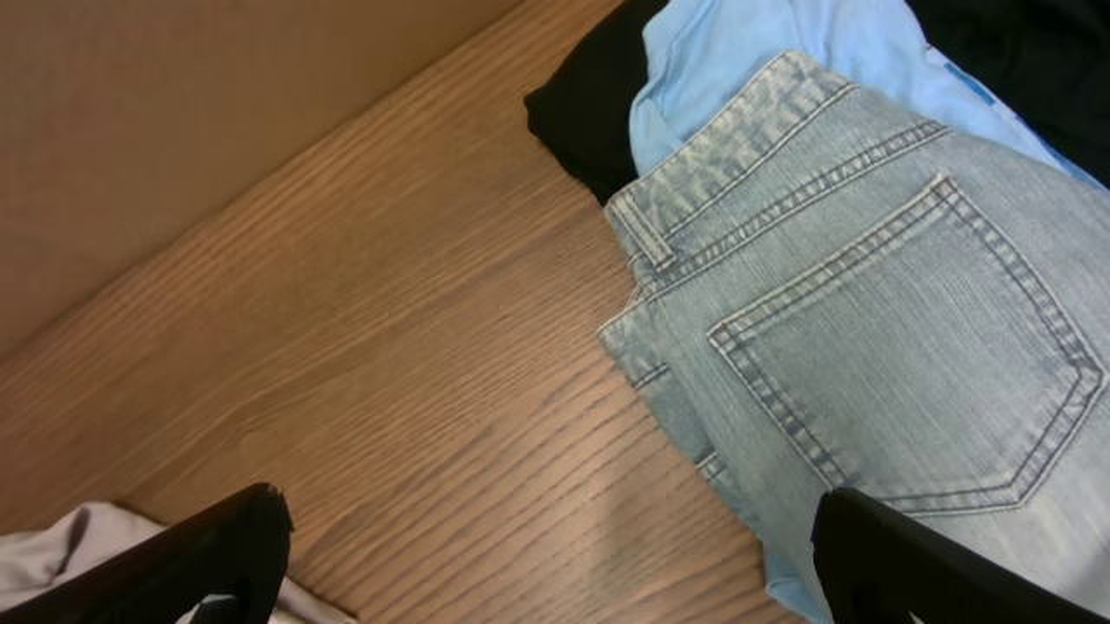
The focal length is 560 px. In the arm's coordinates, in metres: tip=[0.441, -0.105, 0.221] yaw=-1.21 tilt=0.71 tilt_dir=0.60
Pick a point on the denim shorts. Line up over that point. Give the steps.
Denim shorts: pixel (868, 347)
Spot straight below the gripper: (635, 476)
Offset right in the image ≈ 0.110 m
Offset up in the image ≈ 0.059 m
Image right, in the arm's axes = (cos(yaw), sin(yaw)) = (cos(-1.21), sin(-1.21)) = (0.353, -0.936)
Image up, in the arm's axes = (-sin(yaw), cos(yaw)) = (0.936, 0.353)
Move = offset right × image right + offset up × image up = 0.110 × (0.353, -0.936) + 0.059 × (0.936, 0.353) = (0.094, -0.082) m
Target = tip + move = (0.441, -0.105) + (0.094, -0.082) = (0.535, -0.187) m
Length of the move = √(0.094² + (-0.082)²) = 0.125 m
Already lined up (within 0.02 m)? 0.125 ≥ 0.02, so no
